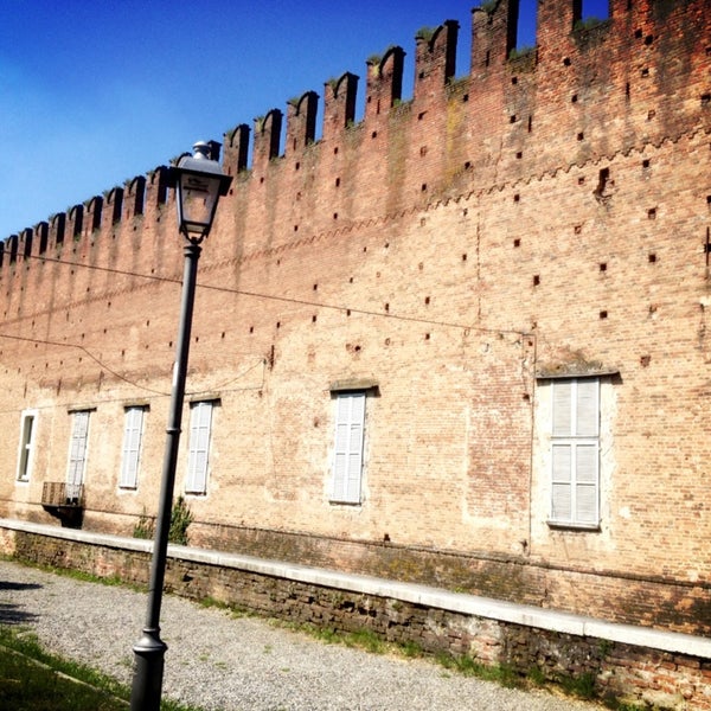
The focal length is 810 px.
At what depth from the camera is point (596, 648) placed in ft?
26.2

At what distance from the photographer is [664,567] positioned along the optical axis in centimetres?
954

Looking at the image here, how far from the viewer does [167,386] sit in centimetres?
1753

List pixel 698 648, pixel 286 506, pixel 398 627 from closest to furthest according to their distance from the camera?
1. pixel 698 648
2. pixel 398 627
3. pixel 286 506

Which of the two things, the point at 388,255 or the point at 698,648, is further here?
the point at 388,255

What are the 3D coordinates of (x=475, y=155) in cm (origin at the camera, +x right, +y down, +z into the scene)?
(190, -315, 1273)

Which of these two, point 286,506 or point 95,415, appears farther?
point 95,415

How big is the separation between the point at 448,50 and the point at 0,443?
1698cm

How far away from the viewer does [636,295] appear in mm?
10406

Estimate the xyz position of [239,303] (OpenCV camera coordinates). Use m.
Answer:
(-2.33, -1.04, 16.31)

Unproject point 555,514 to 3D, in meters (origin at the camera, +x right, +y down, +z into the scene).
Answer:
(2.62, 2.09, 10.60)

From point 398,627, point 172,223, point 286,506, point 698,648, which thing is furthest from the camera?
point 172,223

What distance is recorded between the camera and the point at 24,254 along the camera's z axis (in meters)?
23.9

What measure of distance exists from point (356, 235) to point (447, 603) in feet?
23.3

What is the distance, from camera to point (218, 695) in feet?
25.5

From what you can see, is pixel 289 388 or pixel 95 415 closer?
pixel 289 388

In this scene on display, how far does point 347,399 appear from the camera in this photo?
13.7 m

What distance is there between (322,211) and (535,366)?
5679mm

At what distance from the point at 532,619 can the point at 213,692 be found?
3342 mm

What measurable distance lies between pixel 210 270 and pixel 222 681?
34.6 ft

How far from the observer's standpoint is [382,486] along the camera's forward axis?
42.0 feet

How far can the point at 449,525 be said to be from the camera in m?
11.8

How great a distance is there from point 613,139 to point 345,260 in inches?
202
